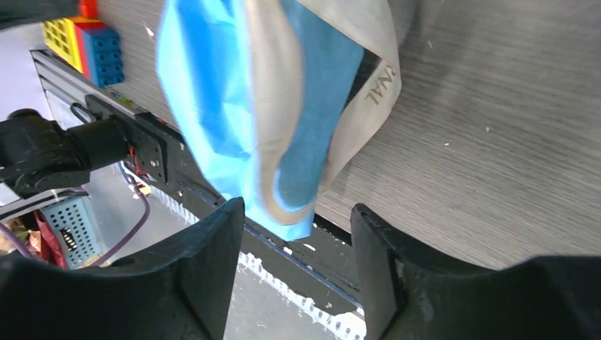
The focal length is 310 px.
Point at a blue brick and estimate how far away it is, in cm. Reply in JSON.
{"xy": [100, 38], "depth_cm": 35.1}
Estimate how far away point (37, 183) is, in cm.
33.5
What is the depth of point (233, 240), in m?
0.124
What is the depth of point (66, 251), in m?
0.716
